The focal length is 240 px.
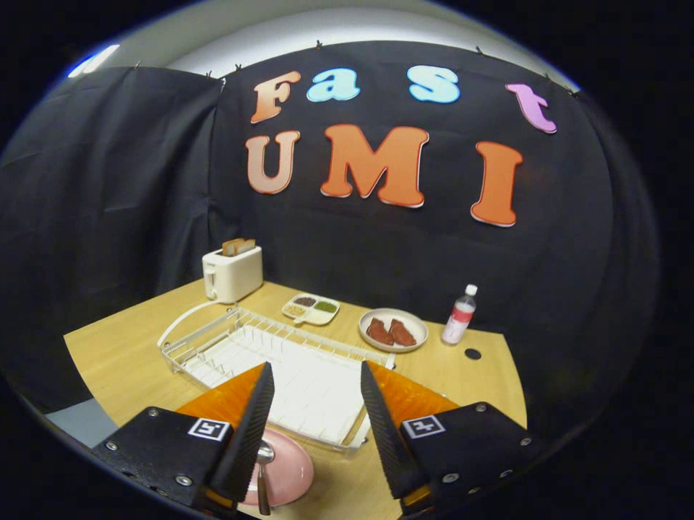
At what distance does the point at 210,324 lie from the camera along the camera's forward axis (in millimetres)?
432

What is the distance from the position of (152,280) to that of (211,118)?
1010mm

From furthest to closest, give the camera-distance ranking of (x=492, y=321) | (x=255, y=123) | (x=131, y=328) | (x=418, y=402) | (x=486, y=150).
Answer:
1. (x=255, y=123)
2. (x=492, y=321)
3. (x=486, y=150)
4. (x=131, y=328)
5. (x=418, y=402)

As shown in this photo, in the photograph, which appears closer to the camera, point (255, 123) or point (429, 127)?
point (429, 127)

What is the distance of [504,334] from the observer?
2.136ft

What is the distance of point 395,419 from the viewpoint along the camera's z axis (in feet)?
0.253

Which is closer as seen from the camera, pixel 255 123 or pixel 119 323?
pixel 119 323

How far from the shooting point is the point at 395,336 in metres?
0.586

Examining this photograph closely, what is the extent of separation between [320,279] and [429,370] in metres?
0.549

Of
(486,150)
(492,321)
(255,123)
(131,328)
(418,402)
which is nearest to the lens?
(418,402)

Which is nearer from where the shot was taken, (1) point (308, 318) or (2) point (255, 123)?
(1) point (308, 318)

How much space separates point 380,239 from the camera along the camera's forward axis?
0.760 m

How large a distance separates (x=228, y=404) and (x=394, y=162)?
0.766 meters

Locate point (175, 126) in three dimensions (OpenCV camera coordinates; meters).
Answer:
(-0.786, -0.770, 0.734)

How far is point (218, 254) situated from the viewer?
0.652m

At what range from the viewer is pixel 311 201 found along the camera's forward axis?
82.8cm

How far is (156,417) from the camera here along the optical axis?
0.158 ft

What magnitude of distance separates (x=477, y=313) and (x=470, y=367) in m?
0.261

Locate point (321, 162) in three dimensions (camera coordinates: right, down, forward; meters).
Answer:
(-0.081, -0.401, 0.776)

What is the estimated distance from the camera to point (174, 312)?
552 millimetres

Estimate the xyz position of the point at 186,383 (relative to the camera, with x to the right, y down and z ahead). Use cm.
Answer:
(-29.5, 27.0, 31.1)

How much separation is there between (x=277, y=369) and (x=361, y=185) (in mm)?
651

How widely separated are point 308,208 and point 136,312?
731 millimetres
